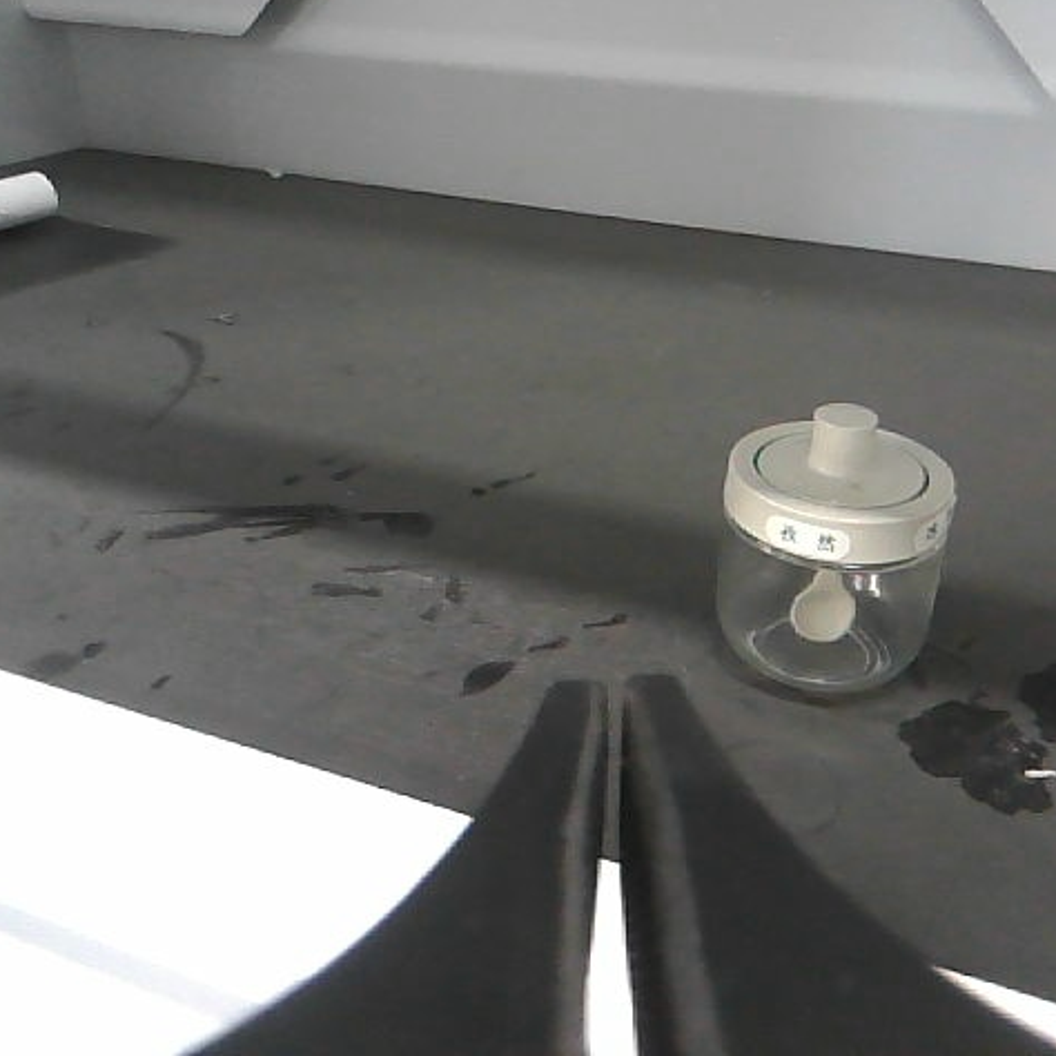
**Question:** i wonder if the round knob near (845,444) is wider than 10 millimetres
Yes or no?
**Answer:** yes

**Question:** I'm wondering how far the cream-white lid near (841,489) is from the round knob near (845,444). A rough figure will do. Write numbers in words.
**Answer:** sixteen millimetres

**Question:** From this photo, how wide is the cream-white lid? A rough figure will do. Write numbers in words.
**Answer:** seventy-eight millimetres

